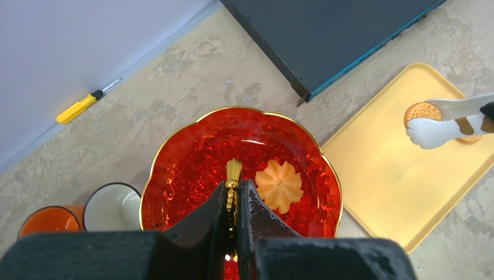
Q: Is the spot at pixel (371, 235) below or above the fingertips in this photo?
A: below
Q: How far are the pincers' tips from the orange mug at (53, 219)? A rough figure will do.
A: about 38 centimetres
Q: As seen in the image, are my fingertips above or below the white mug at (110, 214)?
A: above
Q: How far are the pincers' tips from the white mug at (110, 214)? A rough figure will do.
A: about 33 centimetres
